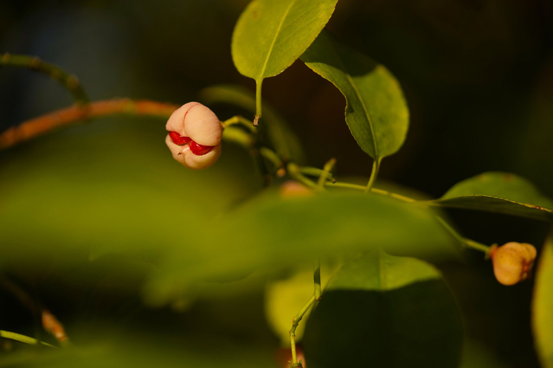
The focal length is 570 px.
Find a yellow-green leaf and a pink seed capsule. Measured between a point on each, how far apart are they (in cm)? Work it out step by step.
Yellow-green leaf: pixel (362, 95), depth ≈ 10.2 cm
Pink seed capsule: pixel (194, 136), depth ≈ 9.4 cm
Offset in the image plane ≈ 3.0 cm
Depth offset = 10.2 − 9.4 = 0.8 cm
Straight-line distance = √(offset in the image plane² + depth offset²) = √(3.0² + 0.8²) = 3.1 cm
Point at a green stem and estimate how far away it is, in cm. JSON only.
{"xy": [372, 190], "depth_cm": 9.9}
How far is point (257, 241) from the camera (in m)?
0.06
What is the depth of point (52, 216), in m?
0.06
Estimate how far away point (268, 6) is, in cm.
10.2
